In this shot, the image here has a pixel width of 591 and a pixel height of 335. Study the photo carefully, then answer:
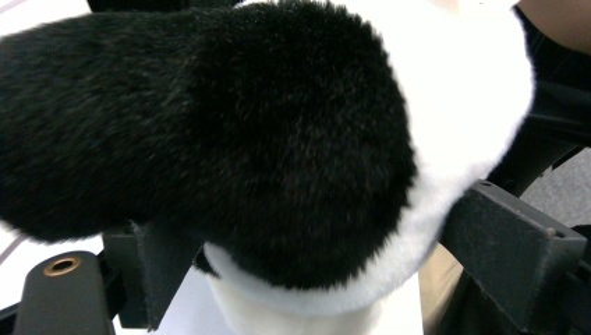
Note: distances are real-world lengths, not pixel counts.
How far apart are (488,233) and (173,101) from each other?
0.080 metres

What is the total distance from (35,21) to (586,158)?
1868 millimetres

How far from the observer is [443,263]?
36.3 cm

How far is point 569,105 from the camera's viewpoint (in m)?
0.353

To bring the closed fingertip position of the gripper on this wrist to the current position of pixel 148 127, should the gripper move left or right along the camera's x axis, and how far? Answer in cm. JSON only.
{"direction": "left", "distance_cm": 4.0}

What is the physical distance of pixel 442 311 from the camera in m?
0.338

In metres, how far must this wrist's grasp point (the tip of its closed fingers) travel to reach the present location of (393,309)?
0.166

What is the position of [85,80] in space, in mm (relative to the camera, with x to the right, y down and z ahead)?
(-43, -18, 61)

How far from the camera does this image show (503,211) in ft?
0.228

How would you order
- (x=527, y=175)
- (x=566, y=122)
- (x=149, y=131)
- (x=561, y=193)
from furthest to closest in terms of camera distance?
1. (x=561, y=193)
2. (x=527, y=175)
3. (x=566, y=122)
4. (x=149, y=131)

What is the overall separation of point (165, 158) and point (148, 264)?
2.4 centimetres

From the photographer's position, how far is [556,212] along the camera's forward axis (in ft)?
3.786

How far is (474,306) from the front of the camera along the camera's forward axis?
0.321 meters

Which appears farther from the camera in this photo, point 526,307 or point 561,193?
point 561,193

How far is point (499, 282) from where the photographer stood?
72mm

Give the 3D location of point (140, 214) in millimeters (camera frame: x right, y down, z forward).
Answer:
(-32, 10, 62)

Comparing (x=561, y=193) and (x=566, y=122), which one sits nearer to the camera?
(x=566, y=122)

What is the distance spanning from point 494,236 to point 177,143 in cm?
7.6

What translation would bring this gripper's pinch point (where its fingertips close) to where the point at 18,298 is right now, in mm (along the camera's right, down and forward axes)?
(-206, 85, 100)

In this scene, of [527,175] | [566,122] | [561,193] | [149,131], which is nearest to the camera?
[149,131]

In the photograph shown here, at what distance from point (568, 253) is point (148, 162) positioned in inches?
3.43

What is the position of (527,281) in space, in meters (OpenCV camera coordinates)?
(0.050, 0.024, 0.064)

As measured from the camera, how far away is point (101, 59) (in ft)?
0.203

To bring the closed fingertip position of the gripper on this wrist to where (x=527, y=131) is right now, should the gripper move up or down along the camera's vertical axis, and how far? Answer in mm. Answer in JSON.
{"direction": "up", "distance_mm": 50}

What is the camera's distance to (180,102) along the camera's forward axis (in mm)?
62

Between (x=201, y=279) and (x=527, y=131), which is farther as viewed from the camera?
(x=527, y=131)

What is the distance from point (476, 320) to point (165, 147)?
36.5 cm
